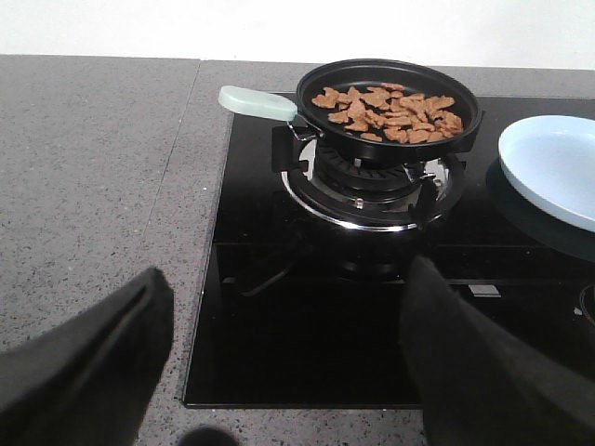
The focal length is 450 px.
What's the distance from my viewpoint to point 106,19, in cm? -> 63.4 cm.
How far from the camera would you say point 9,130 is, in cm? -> 51.8 cm.
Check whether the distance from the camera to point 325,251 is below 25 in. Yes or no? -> Yes.
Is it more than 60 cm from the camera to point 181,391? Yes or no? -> No.
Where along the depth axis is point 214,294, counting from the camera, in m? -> 0.352 m.
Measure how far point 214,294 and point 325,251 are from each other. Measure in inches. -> 3.9 in.
